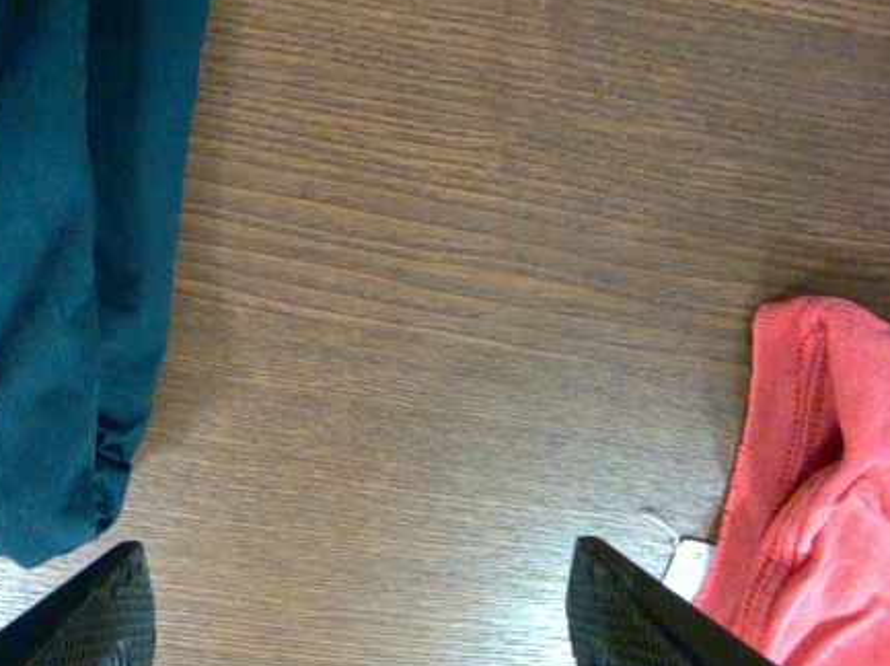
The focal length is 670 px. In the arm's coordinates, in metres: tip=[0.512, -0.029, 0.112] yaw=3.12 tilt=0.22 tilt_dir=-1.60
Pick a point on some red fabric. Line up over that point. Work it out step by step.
Red fabric: pixel (864, 584)
Where the gripper would land: (364, 360)
Error right in the image ≈ 0.163 m
Error up in the image ≈ -0.072 m
Image right, in the arm's axes = (cos(yaw), sin(yaw)) = (cos(3.12), sin(3.12)) = (-1.000, 0.022)
Image up, in the arm's axes = (-sin(yaw), cos(yaw)) = (-0.022, -1.000)
Move = error right · image right + error up · image up = 0.163 · (-1.000, 0.022) + (-0.072) · (-0.022, -1.000) = (-0.161, 0.076) m
Target = tip + move = (0.512, -0.029) + (-0.161, 0.076) = (0.351, 0.047) m
Length of the move = √((-0.161)² + 0.076²) = 0.178 m
Lined up already (within 0.02 m)? 0.178 ≥ 0.02, so no
